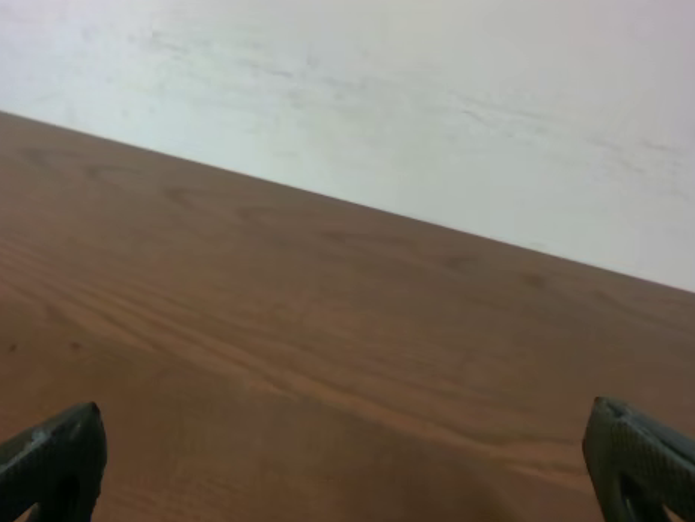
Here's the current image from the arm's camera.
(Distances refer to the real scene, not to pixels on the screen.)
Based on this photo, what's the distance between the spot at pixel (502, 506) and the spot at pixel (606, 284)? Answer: about 35.7cm
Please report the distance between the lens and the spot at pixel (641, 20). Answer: about 47.2cm
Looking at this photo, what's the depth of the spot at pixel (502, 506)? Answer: about 28.5cm
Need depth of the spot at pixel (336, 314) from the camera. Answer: about 41.8cm
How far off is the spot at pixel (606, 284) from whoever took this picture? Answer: about 55.5cm
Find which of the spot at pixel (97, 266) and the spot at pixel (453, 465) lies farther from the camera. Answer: the spot at pixel (97, 266)
